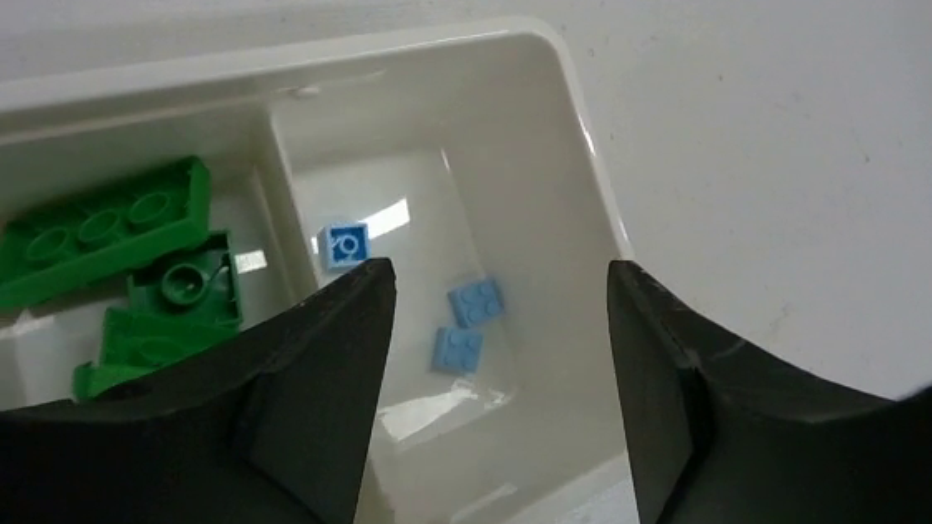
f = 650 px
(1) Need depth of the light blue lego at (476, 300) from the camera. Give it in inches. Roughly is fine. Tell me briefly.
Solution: The z-distance from the camera to the light blue lego at (476, 300) is 10 in.
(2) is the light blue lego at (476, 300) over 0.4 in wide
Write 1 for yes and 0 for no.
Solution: 1
